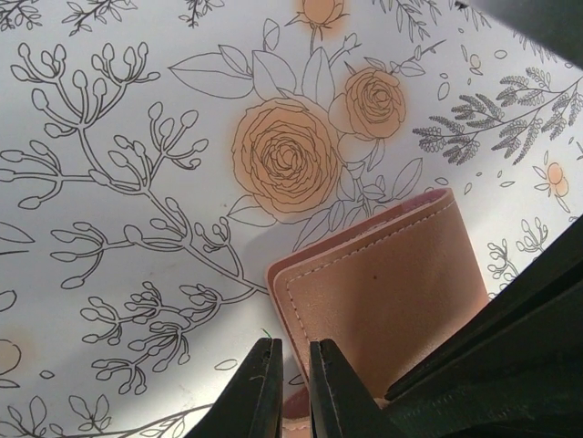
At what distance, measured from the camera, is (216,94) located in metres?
0.121

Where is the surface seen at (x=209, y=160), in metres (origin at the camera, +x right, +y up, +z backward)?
(-0.025, 0.018, -0.119)

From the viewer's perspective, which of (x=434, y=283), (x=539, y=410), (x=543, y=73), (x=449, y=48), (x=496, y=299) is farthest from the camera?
(x=543, y=73)

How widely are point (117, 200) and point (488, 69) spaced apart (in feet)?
0.516

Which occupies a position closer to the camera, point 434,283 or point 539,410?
point 539,410

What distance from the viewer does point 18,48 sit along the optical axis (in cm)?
10.0

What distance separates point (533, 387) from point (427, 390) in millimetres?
33

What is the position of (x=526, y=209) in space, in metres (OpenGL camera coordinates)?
(0.106, 0.004, -0.176)

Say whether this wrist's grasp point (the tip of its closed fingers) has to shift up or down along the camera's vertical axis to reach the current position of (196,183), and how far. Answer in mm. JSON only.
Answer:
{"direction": "up", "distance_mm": 45}

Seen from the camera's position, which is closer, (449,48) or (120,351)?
(120,351)

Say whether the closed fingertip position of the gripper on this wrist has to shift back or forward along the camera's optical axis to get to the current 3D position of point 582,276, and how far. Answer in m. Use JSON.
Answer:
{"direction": "back", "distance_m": 0.018}

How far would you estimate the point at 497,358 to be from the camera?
79 millimetres

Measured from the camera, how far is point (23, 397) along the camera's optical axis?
0.099 meters

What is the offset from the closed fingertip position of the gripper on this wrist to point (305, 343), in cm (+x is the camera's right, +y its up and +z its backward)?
(0.2, -0.1, -1.8)

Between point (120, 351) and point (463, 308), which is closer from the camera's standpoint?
point (120, 351)

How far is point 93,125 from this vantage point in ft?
0.350

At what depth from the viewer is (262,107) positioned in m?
0.127

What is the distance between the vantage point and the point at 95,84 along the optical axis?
107 millimetres

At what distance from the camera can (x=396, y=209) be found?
5.62 inches

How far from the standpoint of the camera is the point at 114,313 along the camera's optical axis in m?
0.108

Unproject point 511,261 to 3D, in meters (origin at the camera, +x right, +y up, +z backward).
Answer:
(0.096, -0.018, -0.171)

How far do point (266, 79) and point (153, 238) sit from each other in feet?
0.201

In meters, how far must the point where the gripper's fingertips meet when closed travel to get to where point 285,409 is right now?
0.034

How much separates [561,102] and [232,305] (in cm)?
18.2

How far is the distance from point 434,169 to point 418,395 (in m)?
0.088

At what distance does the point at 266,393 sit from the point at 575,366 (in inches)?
2.00

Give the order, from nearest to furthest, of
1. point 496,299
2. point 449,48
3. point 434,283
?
point 496,299, point 434,283, point 449,48
